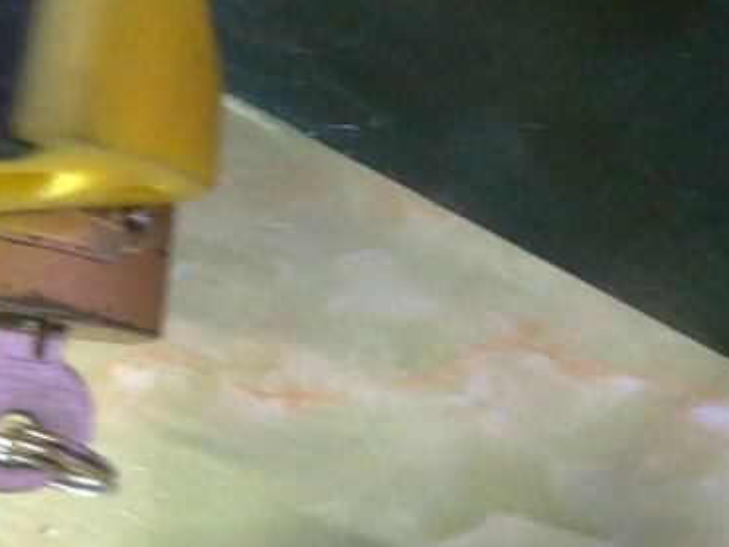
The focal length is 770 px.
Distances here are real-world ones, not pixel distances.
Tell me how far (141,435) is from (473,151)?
0.228 feet

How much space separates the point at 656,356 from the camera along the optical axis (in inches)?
5.29

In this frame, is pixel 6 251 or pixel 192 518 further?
pixel 192 518

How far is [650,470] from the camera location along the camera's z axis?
0.124 m

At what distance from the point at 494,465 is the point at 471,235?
4.3 centimetres

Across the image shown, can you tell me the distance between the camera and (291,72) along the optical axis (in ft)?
0.451

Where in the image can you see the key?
(12, 417)

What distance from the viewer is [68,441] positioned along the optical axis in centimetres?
8.1

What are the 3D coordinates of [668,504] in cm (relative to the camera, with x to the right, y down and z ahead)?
(4.9, 3.8, 12.1)

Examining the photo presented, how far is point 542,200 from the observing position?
12.8 centimetres

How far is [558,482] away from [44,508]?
0.078 metres

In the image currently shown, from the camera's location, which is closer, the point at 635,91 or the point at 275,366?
the point at 635,91

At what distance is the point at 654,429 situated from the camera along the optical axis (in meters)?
0.128

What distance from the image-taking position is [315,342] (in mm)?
129

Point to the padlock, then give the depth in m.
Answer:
(18,267), 0.072 m

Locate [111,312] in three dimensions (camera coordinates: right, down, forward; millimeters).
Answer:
(-25, 4, 78)

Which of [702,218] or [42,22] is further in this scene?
[702,218]

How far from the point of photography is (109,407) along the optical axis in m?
0.120

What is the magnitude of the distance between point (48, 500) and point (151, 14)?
0.079m
